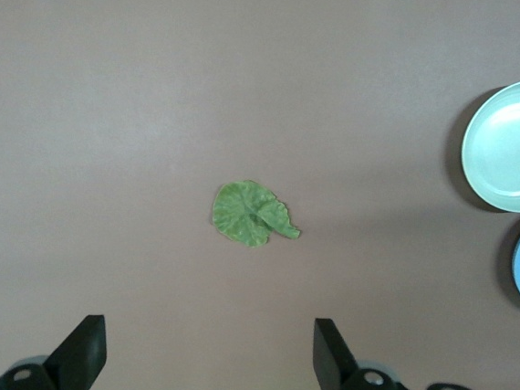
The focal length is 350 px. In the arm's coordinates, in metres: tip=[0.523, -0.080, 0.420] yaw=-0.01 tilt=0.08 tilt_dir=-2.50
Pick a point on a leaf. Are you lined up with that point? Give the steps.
Leaf: at (249, 211)
Going straight down, the gripper lands at: (242, 206)
Offset right in the picture ≈ 0.012 m
Offset up in the picture ≈ -0.009 m
Picture right, in the arm's axes = (cos(yaw), sin(yaw)) = (cos(-0.01), sin(-0.01)) = (1.000, -0.010)
Picture up, in the arm's axes = (-sin(yaw), cos(yaw)) = (0.010, 1.000)
Move = offset right · picture right + offset up · picture up = 0.012 · (1.000, -0.010) + (-0.009) · (0.010, 1.000) = (0.012, -0.009) m
Goal = tip + move = (0.523, -0.080) + (0.012, -0.009) = (0.535, -0.089) m
Length of the move = √(0.012² + (-0.009)²) = 0.015 m
Lined up (within 0.02 m)? 0.015 < 0.02, so yes
